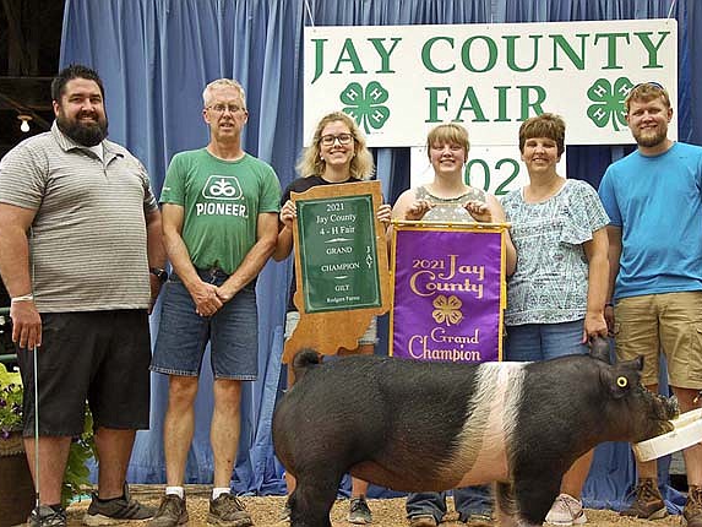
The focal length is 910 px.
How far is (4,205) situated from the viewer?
3671mm

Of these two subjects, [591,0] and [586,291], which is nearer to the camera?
[586,291]

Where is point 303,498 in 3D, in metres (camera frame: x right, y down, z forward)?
(-0.15, 0.71, 2.76)

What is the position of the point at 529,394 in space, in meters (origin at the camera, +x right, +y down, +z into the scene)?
(0.56, 0.41, 2.82)

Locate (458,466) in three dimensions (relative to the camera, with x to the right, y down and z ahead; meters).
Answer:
(0.34, 0.64, 2.86)

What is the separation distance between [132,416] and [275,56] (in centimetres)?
226

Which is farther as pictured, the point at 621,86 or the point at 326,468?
the point at 621,86

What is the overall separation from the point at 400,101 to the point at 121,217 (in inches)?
72.9

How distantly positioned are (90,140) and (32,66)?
6128 millimetres

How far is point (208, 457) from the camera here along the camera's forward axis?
5.17 meters

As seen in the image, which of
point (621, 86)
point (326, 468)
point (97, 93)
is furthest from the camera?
point (621, 86)

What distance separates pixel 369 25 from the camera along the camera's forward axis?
516 cm

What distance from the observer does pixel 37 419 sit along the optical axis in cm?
372

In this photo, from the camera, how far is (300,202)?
12.9 ft

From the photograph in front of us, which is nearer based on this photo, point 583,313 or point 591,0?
point 583,313

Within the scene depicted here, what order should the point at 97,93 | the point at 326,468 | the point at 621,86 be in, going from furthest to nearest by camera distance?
the point at 621,86
the point at 97,93
the point at 326,468

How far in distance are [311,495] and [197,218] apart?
167cm

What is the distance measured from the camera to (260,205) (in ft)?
13.6

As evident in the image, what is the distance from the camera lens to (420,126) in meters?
5.05

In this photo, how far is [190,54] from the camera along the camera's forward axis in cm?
531

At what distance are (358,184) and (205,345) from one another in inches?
39.9

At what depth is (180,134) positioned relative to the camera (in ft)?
17.4

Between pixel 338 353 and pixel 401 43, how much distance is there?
198 centimetres
